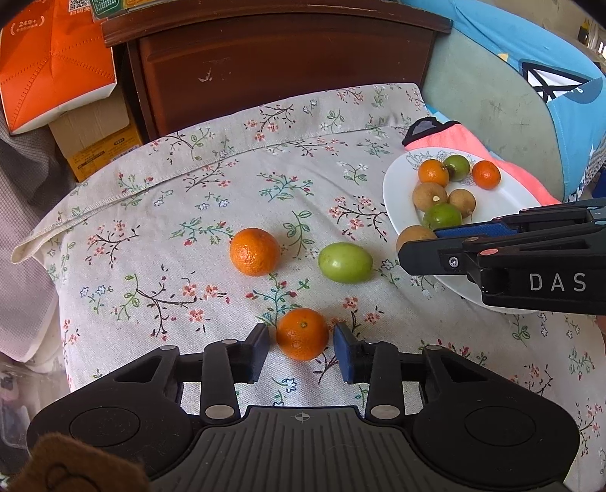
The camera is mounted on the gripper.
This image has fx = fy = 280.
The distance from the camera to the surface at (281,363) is 16.0 centimeters.
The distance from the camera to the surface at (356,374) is 10.1 centimeters.
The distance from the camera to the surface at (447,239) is 12.3 centimeters.
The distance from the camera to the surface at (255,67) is 25.8 centimeters.
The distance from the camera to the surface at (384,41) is 29.7 centimeters.
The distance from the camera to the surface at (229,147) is 27.3 centimeters.
